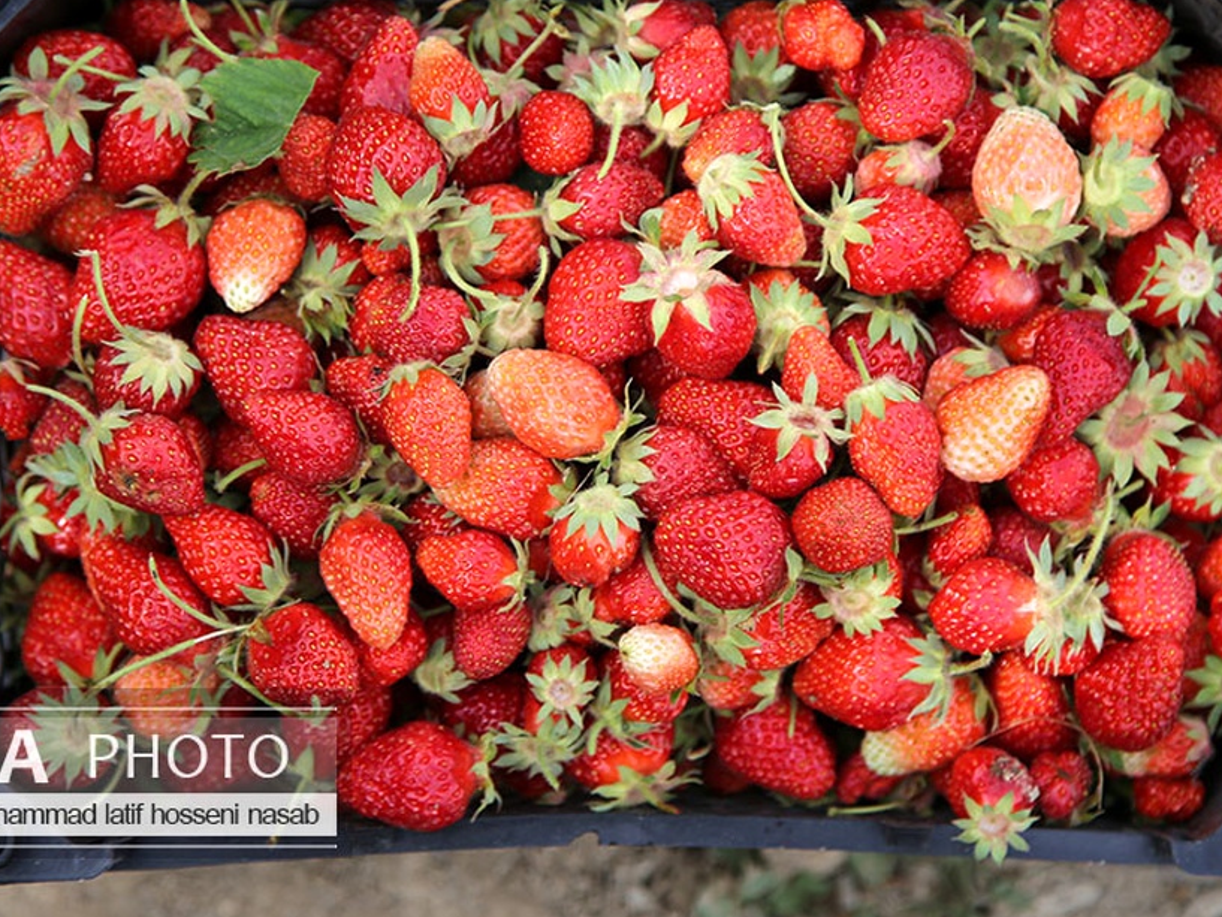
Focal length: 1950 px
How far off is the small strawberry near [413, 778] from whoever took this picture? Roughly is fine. 68 centimetres
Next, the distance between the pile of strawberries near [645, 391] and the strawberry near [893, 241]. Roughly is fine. 10 centimetres
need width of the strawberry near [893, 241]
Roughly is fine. 4 centimetres
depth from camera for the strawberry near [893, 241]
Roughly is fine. 66 centimetres
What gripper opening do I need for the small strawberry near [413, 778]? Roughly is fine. 4 centimetres
